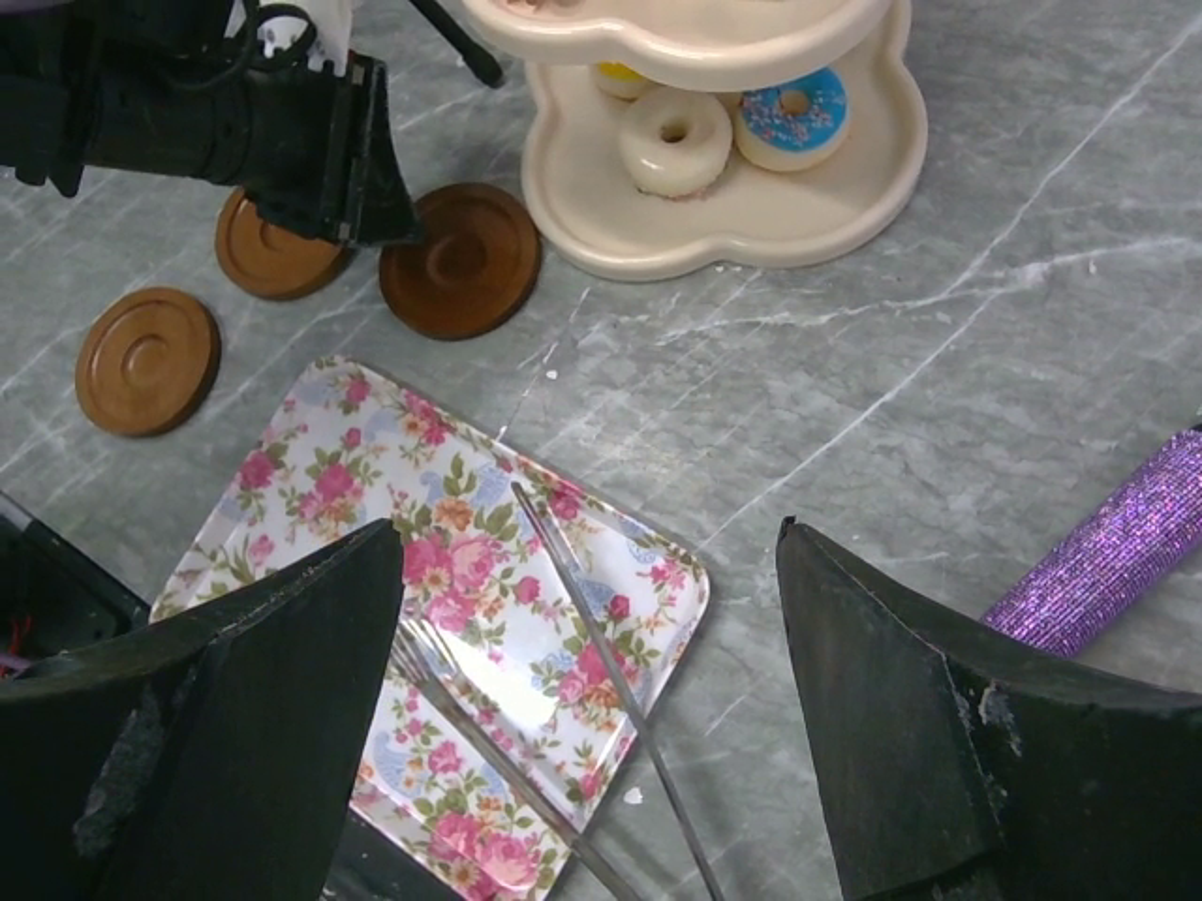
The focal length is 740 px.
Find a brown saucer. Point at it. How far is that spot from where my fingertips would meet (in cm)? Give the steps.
Where the fingertips would meet: at (588, 538), depth ≈ 14.9 cm
Brown saucer: at (453, 286), depth ≈ 47.9 cm
Ahead = object depth − fingertip depth = 47.9 − 14.9 = 33.0 cm
Right of the fingertips ≈ -10.0 cm
Down from the fingertips ≈ -12.3 cm
Distance = √(ahead² + right² + down²) = √(33.0² + (-10.0)² + (-12.3)²) = 36.6 cm
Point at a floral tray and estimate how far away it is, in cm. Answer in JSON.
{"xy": [357, 449], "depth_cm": 46.8}
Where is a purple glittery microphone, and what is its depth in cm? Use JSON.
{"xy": [1140, 534], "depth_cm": 33.9}
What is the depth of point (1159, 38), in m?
0.434
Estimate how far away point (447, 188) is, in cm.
49.7
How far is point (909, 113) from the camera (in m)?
0.437
